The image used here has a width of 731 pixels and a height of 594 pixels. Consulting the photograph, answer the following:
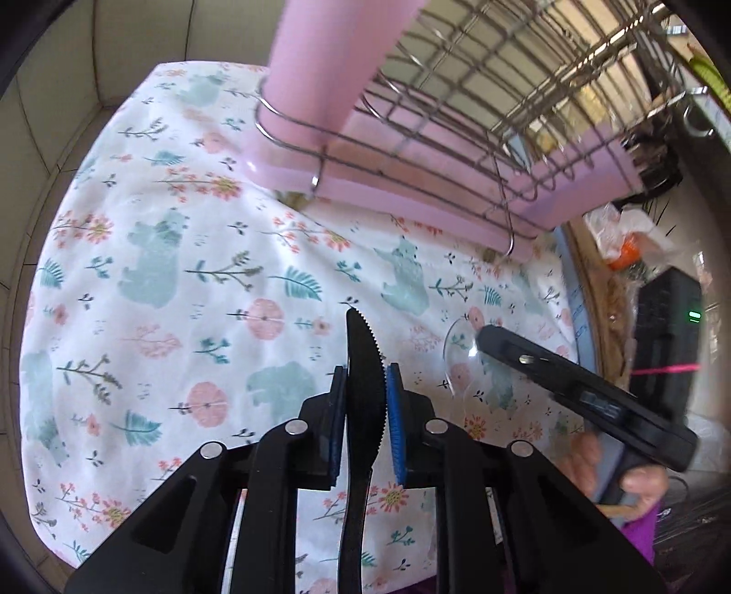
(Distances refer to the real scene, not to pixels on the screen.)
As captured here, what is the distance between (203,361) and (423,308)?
146 mm

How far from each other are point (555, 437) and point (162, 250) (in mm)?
380

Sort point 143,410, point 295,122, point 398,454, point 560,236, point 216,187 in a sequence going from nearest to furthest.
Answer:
point 398,454 < point 143,410 < point 295,122 < point 216,187 < point 560,236

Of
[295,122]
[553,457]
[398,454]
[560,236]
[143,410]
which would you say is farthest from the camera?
[560,236]

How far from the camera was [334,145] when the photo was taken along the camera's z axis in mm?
159

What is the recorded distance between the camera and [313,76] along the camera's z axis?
101mm

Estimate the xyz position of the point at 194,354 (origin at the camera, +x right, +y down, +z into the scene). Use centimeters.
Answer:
(-8.9, 2.7, 12.5)

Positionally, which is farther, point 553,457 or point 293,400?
point 553,457

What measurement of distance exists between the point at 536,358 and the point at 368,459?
109mm

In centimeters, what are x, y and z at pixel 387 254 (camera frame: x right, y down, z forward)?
(1.5, -3.4, 19.7)

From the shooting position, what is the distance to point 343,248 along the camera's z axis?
0.18 metres

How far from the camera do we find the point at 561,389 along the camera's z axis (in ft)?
0.38

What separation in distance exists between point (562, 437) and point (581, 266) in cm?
25.0

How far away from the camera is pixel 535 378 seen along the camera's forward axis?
0.453ft

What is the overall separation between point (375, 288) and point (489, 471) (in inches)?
5.38

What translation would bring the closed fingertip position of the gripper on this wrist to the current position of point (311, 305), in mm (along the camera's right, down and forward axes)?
(-31, -33, 31)

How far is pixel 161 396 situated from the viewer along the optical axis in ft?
0.36

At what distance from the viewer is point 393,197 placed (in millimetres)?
175

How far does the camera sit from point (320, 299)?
16.5cm

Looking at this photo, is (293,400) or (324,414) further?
(293,400)

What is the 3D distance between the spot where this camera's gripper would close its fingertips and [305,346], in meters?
0.04

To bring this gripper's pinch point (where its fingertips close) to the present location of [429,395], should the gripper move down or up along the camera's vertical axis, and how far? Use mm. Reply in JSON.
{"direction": "down", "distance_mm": 28}

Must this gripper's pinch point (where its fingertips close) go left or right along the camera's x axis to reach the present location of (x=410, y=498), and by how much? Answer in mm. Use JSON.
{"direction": "right", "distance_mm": 28}

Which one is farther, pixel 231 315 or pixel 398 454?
pixel 231 315

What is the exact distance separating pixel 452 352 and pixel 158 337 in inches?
7.46

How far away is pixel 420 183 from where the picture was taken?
0.607 feet

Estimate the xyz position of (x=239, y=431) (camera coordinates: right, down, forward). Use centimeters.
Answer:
(-6.5, 6.6, 12.2)
